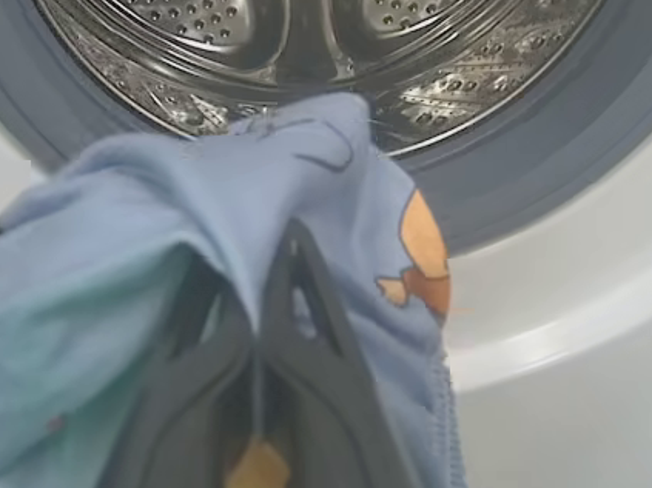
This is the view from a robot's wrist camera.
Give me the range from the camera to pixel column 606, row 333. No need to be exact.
35 centimeters

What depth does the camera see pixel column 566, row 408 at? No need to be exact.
38 centimeters

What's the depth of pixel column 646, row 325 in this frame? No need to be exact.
35 centimeters

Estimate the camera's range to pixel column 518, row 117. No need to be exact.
33 centimeters

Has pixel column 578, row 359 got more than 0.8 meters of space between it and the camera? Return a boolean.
false

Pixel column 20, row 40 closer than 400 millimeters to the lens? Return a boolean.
true

